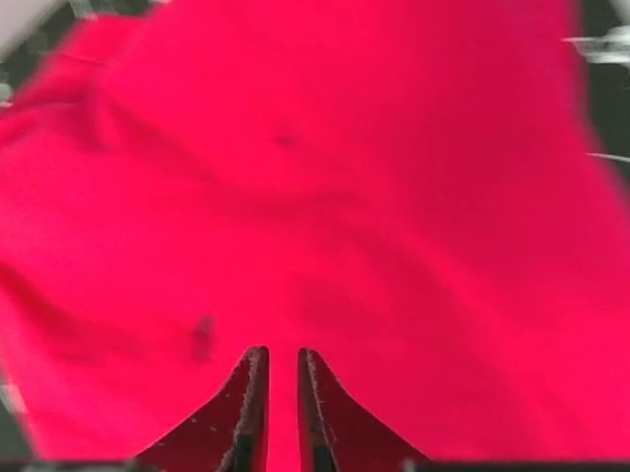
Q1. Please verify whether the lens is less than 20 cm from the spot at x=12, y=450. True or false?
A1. false

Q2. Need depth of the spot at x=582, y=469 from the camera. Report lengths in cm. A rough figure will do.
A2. 3 cm

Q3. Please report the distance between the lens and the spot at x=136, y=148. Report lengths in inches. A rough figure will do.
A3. 8 in

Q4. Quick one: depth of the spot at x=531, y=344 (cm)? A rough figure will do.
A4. 19 cm

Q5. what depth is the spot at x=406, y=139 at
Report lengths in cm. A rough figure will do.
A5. 19 cm

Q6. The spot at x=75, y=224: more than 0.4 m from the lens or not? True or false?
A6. false

